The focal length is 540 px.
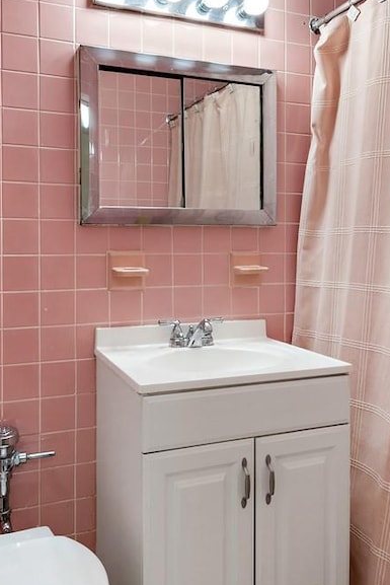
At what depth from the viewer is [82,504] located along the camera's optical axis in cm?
175

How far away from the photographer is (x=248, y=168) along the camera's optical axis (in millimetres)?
1896

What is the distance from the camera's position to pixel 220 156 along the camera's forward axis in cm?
184

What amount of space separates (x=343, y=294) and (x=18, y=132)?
3.76 feet

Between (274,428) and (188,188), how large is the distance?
2.65 feet

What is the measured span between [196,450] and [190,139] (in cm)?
100

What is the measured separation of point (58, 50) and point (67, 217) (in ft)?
1.70

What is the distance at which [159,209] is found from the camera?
1.74 m

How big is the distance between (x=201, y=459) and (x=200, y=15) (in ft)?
4.66

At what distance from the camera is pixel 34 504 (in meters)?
1.69

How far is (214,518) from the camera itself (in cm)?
140

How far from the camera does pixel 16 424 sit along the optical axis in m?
1.65

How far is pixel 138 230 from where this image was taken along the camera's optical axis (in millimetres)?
1762

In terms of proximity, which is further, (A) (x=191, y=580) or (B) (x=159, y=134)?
(B) (x=159, y=134)

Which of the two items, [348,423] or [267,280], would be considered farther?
[267,280]

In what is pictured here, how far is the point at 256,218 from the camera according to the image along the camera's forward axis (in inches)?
74.7

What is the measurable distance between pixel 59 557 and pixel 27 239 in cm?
87

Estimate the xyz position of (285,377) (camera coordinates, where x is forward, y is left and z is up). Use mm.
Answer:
(1468, -240, -226)

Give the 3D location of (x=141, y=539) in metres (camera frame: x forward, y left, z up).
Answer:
(1.34, 0.13, -0.60)

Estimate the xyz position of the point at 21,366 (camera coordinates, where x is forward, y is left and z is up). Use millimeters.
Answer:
(1641, 533, -225)
